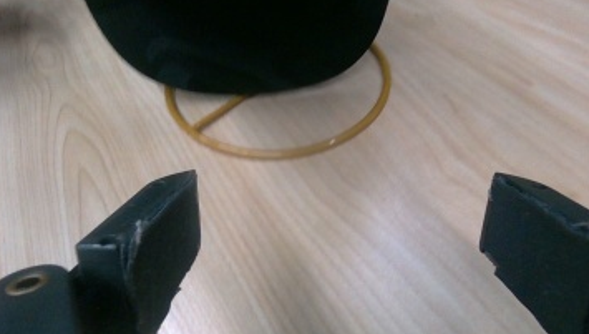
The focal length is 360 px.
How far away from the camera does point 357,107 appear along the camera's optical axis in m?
0.24

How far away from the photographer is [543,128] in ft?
0.71

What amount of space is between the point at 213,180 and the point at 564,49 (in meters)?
0.28

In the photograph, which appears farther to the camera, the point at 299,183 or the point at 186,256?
the point at 299,183

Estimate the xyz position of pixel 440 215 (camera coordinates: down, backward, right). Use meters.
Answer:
(0.025, -0.184, 0.076)

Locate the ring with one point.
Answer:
[286, 153]

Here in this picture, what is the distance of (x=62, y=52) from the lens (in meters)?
0.29

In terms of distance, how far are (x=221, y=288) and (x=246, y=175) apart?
66 millimetres

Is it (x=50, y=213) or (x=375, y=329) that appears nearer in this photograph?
(x=375, y=329)

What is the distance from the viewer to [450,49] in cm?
27.3

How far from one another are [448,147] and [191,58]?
0.16 m

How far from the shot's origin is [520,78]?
24.8 cm

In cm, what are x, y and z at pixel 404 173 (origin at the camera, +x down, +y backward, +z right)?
(0.4, -20.2, 6.2)

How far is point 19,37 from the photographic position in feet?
1.02

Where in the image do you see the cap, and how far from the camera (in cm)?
(238, 27), 21.3 cm

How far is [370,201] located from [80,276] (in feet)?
0.49

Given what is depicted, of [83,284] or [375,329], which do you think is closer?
[83,284]

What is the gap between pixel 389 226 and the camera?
0.18m

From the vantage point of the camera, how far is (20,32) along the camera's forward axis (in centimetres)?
31.6
